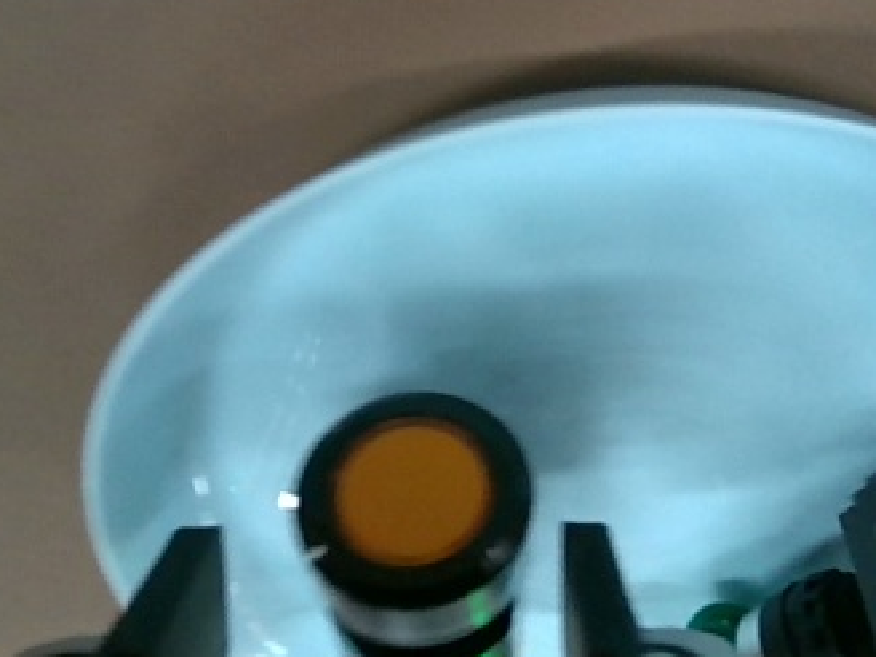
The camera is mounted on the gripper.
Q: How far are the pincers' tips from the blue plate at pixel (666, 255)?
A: approx. 2.6 inches
